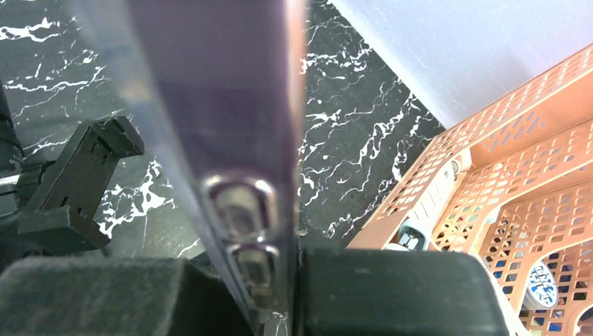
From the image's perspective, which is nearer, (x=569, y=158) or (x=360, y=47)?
(x=569, y=158)

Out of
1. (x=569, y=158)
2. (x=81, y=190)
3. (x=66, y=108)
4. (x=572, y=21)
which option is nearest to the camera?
(x=81, y=190)

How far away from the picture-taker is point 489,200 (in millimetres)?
397

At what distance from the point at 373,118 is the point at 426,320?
477 millimetres

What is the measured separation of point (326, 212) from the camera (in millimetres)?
380

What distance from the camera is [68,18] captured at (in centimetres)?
33.7

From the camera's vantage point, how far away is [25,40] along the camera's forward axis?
1.015ft

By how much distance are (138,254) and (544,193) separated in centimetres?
55.9

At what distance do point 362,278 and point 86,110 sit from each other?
1.187 feet

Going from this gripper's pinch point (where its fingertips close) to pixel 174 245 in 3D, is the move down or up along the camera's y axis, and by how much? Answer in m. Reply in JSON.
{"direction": "down", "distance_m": 0.054}

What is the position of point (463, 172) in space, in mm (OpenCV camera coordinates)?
(279, 2, 505)

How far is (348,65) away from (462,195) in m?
0.276

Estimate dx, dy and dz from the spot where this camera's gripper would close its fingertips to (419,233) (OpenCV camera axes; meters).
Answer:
(0.128, 0.043, 0.145)

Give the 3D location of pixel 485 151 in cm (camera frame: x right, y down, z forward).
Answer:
(30.6, -3.2, 48.8)

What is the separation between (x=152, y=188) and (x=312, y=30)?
36.7 cm

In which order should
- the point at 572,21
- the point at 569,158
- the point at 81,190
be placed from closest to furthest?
1. the point at 81,190
2. the point at 569,158
3. the point at 572,21

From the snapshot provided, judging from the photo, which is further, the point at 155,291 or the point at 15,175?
the point at 15,175

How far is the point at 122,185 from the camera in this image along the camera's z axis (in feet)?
0.968

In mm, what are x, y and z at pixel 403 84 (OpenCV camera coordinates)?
(195, -159, 555)

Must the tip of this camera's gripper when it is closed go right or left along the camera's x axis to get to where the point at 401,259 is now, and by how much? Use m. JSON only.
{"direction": "right", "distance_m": 0.020}

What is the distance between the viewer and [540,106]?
1.343ft

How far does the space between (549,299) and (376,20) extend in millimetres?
499

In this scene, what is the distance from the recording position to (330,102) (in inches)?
18.02

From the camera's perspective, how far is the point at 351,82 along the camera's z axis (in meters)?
0.495

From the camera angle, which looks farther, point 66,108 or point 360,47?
point 360,47

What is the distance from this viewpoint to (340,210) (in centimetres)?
39.0

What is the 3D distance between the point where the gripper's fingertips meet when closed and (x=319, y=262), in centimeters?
11.5
